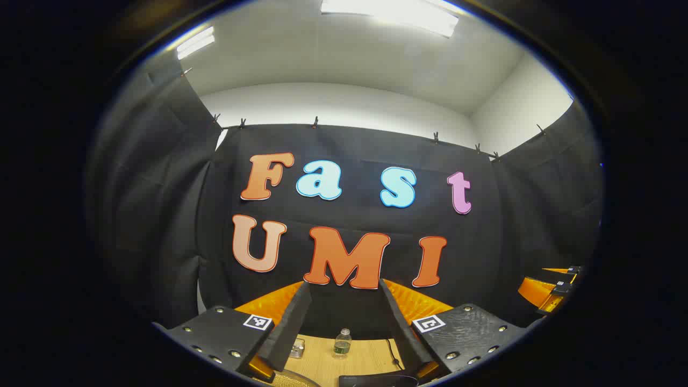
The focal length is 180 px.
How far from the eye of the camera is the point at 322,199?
0.75 meters

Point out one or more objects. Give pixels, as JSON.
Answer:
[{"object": "glass jar", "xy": [296, 349]}, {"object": "small water bottle", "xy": [342, 341]}, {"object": "induction cooktop", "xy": [377, 381]}]

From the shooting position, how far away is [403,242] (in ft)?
2.22

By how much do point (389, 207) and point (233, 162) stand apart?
0.88 metres

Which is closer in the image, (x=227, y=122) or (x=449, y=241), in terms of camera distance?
(x=449, y=241)

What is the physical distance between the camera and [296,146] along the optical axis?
32.50 inches

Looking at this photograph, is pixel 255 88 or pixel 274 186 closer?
pixel 274 186

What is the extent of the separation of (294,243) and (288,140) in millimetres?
595

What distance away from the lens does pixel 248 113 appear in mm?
1250

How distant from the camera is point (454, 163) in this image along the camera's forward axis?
2.549 ft

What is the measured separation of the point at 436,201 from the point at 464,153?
394 millimetres

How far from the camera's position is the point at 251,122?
1.23m

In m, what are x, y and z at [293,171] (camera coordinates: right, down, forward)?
(-0.241, -0.139, 0.793)

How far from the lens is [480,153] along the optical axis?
2.391ft

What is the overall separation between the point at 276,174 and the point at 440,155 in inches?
34.51

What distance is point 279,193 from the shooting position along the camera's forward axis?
2.490ft

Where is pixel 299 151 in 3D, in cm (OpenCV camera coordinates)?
(-22.3, -25.9, 81.9)
